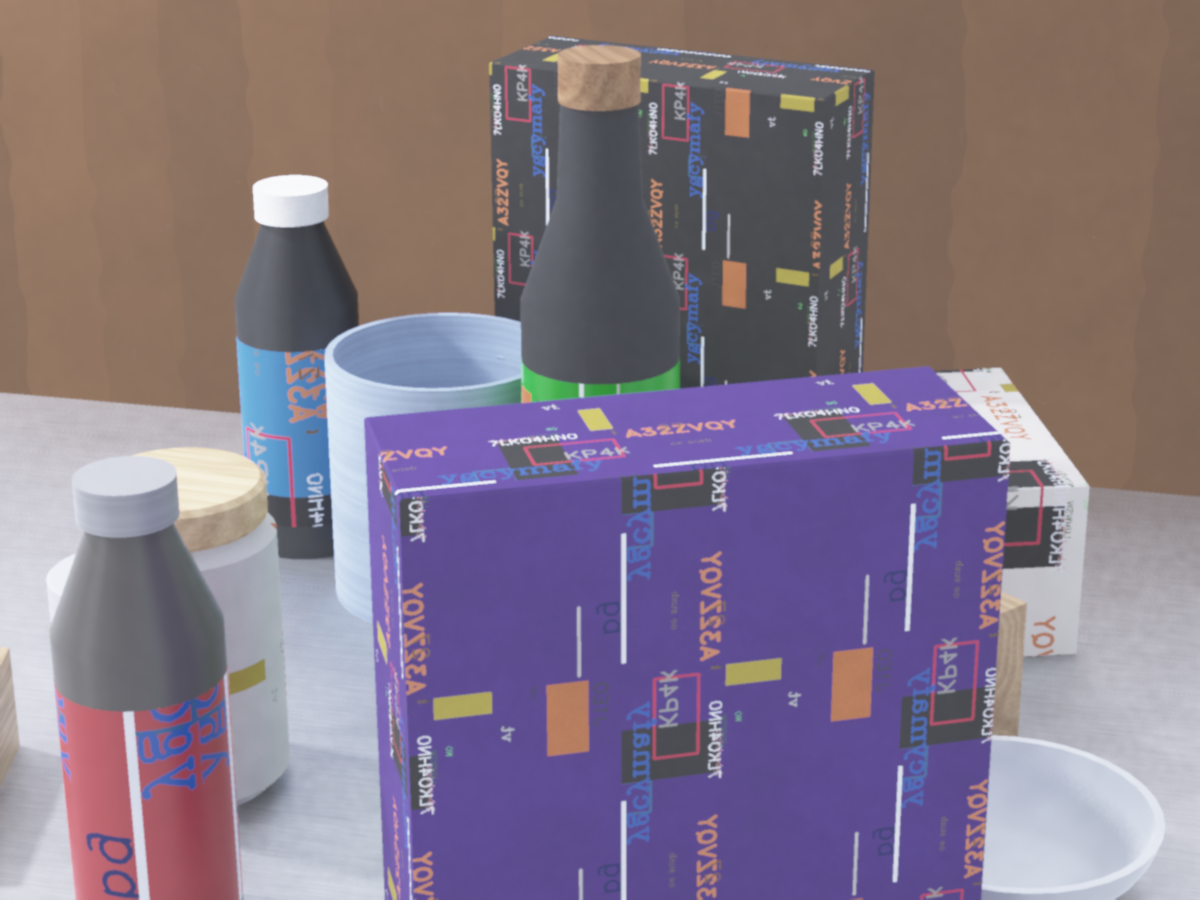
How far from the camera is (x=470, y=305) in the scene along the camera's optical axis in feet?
4.600

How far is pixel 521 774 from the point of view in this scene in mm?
633

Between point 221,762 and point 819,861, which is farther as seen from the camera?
point 221,762

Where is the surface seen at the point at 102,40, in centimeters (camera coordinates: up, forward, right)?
(23.5, 139.5, -28.6)

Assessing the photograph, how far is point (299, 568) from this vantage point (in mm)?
1017

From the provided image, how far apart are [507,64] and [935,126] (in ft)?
1.208

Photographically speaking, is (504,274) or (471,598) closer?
(471,598)

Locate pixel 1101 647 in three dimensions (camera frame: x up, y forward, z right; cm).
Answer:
(-7.7, 94.7, 19.6)

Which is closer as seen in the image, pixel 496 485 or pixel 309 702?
pixel 496 485

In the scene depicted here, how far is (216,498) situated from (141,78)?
65.7cm

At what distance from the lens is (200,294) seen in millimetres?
1440

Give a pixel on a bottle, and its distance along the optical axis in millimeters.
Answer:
[289,356], 991 millimeters

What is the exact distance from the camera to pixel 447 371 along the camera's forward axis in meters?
1.012

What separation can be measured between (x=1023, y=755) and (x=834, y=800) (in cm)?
18.0

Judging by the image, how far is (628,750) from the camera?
638mm

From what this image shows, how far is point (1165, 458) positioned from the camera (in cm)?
133.8

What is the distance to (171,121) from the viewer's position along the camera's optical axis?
1403 mm

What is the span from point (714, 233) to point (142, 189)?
0.543m
